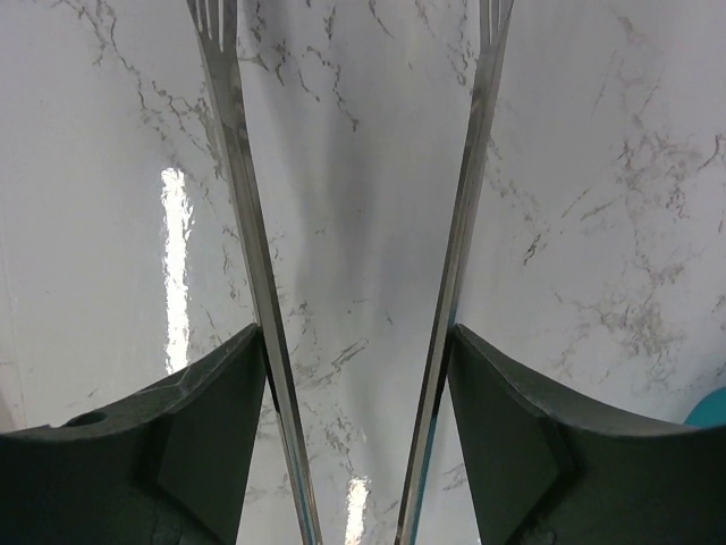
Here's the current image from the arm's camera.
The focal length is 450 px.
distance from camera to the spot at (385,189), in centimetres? 16.8 cm.
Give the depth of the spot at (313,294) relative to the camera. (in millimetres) 178 mm.
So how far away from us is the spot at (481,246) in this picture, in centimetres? 17.7 cm.
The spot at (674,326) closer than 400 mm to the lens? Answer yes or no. Yes.
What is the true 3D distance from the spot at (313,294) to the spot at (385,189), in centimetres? 5.0 cm.
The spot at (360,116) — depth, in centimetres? 16.0 cm.
